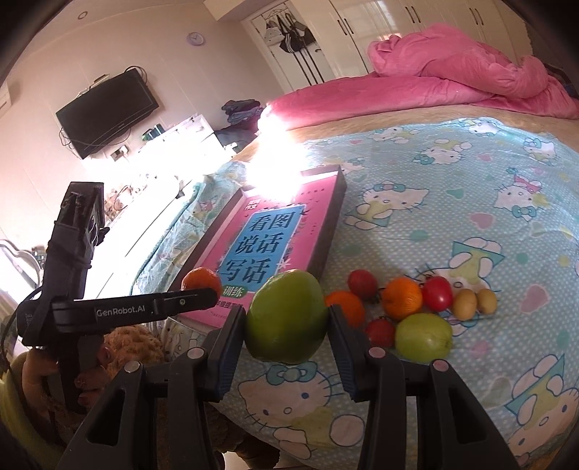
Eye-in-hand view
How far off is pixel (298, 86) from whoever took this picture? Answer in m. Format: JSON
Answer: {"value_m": 2.721}
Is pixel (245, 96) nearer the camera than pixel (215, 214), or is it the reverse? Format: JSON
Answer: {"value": "pixel (215, 214)"}
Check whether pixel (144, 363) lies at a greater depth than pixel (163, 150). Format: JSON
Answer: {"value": false}
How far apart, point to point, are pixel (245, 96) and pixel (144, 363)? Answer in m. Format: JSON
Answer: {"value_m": 2.913}
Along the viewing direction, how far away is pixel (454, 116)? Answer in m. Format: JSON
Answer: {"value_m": 0.378}
